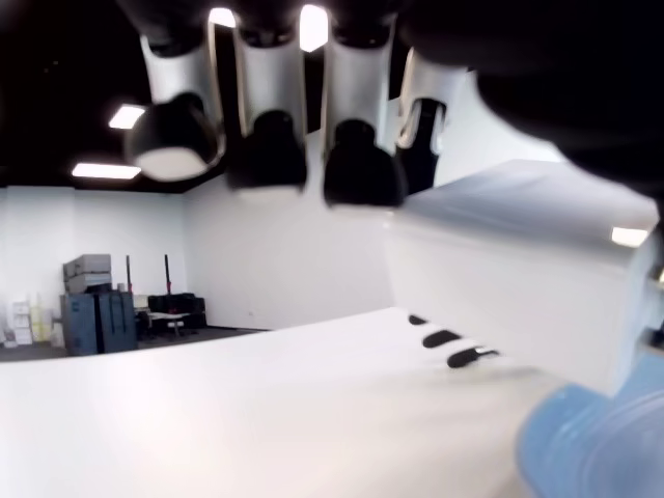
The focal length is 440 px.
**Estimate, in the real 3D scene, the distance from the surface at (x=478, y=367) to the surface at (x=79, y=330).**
13.1 feet

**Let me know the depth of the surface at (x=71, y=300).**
11.1 feet

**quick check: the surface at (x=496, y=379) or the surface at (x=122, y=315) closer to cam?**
The surface at (x=496, y=379)

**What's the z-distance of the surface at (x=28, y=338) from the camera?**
13.0 feet

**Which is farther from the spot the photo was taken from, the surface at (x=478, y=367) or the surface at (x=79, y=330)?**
The surface at (x=79, y=330)

